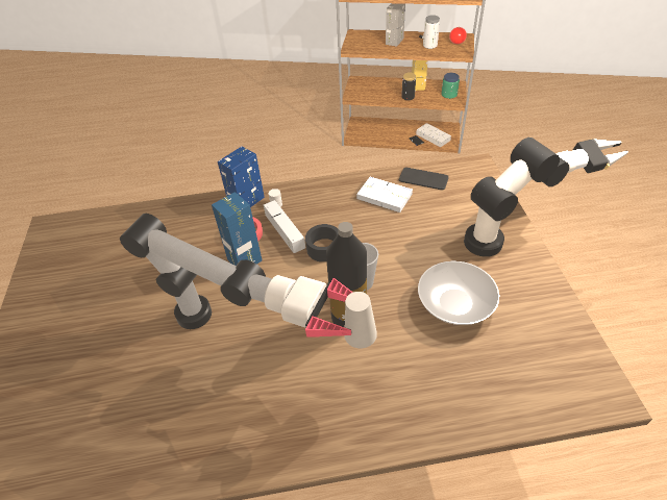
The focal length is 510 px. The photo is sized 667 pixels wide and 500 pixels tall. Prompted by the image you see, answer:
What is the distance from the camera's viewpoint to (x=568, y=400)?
1098mm

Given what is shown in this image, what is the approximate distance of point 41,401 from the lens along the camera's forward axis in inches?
45.42

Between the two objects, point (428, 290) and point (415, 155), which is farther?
point (415, 155)

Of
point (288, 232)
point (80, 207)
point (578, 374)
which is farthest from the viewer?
point (80, 207)

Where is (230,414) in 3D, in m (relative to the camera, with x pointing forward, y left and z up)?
(1.113, 0.223, -0.356)

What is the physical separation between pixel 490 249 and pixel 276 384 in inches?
25.82

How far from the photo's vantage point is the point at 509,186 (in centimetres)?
125.9

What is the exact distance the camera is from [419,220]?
149.2cm

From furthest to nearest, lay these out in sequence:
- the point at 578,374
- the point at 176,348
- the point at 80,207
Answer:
the point at 80,207, the point at 176,348, the point at 578,374

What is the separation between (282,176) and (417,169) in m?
1.270

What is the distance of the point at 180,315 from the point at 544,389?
0.857 m

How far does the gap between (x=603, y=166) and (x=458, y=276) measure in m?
0.541

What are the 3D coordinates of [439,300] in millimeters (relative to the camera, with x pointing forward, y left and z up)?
(1288, -266, -127)

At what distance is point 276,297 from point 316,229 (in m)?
0.445

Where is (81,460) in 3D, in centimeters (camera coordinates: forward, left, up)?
(105.8, 51.9, -43.5)

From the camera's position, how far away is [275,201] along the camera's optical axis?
1512 millimetres

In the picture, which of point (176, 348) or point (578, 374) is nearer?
point (578, 374)

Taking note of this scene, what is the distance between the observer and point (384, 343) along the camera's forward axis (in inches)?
47.87

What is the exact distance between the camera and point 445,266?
4.326 ft

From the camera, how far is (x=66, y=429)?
3.628 feet

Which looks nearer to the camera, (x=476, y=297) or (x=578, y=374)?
(x=578, y=374)

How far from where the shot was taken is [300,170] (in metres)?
2.808

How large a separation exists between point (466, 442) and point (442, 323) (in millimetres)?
292
